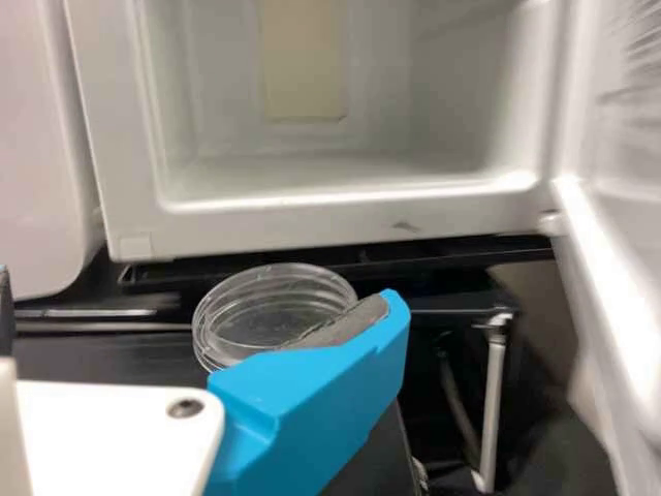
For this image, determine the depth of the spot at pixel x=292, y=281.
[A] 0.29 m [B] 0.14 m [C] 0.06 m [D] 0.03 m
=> [A] 0.29 m
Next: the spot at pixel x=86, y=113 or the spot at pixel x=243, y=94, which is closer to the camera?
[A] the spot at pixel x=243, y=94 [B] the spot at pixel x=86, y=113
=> [B] the spot at pixel x=86, y=113
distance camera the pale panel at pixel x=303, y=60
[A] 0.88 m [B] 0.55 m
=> [B] 0.55 m
